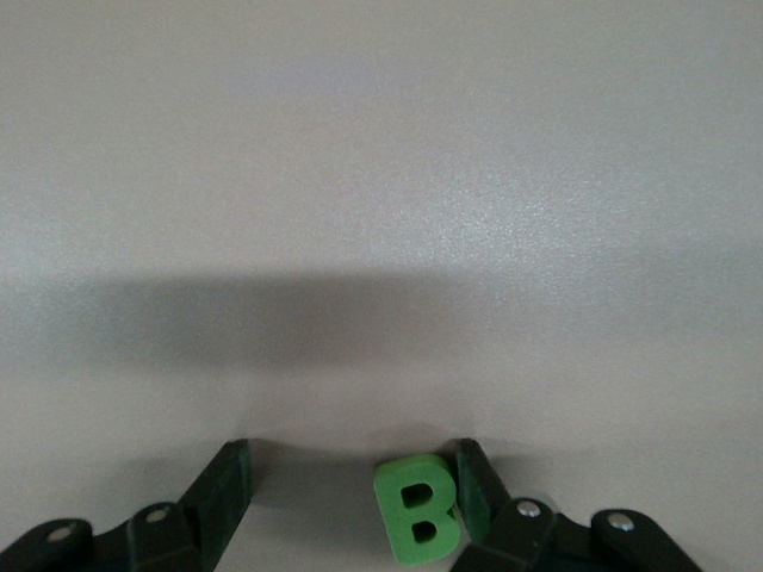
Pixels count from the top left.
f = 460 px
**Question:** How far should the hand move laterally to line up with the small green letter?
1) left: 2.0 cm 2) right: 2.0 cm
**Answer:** 2) right: 2.0 cm

